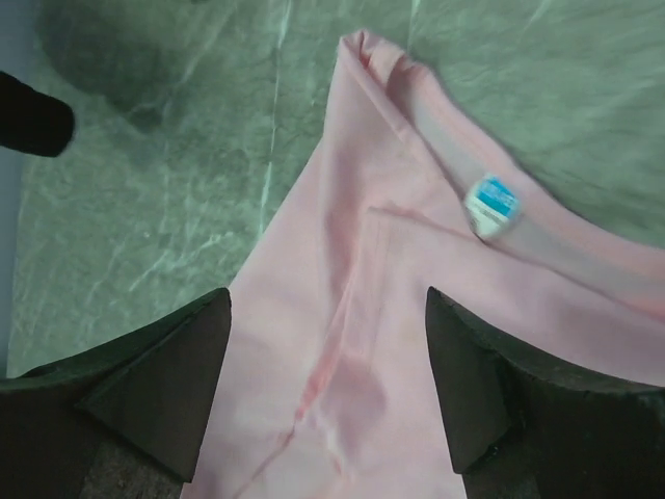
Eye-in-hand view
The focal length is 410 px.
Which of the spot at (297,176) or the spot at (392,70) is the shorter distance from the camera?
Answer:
The spot at (392,70)
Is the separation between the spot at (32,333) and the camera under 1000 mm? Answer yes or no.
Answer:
Yes
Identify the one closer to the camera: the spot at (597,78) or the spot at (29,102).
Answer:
The spot at (597,78)
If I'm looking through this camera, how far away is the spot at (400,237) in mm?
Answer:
About 225 mm
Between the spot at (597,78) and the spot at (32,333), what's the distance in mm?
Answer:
About 698 mm
